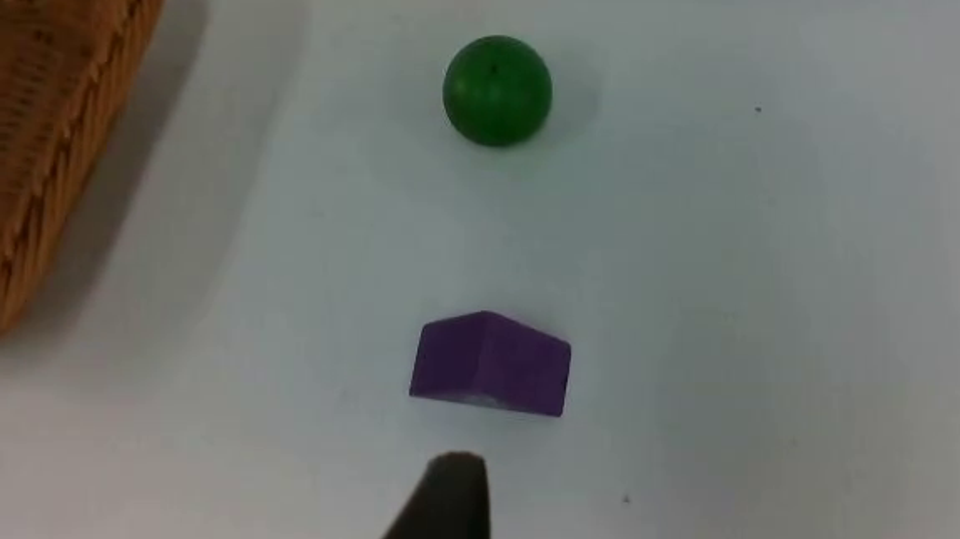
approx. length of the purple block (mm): 57
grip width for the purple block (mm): 33
